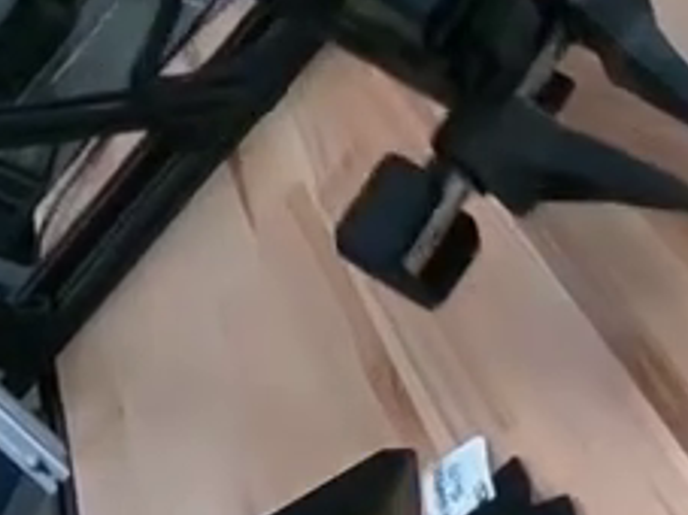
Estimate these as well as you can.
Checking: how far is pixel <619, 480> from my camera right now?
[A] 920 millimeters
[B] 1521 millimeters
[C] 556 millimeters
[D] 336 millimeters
[D] 336 millimeters
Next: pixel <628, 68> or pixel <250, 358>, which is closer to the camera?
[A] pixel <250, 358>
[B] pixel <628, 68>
[B] pixel <628, 68>
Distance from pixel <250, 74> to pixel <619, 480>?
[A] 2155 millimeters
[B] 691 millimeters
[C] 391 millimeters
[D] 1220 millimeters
[C] 391 millimeters
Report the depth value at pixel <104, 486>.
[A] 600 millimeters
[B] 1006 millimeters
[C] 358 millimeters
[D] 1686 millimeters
[A] 600 millimeters
